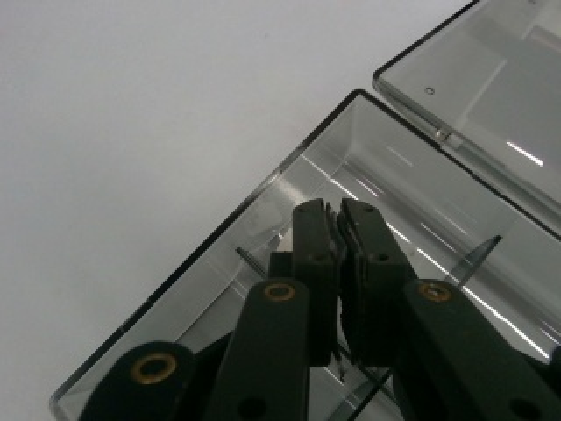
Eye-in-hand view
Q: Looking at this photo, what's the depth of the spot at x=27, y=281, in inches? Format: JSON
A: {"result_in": 6.2}
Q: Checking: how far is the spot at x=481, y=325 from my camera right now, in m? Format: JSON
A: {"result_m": 0.060}
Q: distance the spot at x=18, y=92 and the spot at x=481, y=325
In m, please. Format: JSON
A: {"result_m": 0.216}
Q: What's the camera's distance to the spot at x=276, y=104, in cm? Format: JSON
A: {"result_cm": 17.0}
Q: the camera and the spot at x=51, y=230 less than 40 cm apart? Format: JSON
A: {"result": true}
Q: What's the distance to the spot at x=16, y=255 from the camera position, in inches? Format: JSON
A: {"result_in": 6.4}
